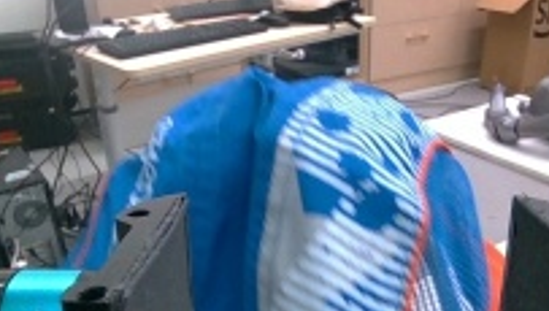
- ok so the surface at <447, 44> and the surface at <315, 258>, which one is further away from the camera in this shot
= surface at <447, 44>
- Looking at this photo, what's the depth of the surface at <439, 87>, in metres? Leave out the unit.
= 3.22
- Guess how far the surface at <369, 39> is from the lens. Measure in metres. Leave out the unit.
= 3.00
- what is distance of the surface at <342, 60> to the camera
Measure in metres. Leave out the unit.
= 2.99
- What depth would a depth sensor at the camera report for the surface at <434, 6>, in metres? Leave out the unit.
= 3.09
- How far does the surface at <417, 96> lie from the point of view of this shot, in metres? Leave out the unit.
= 3.11
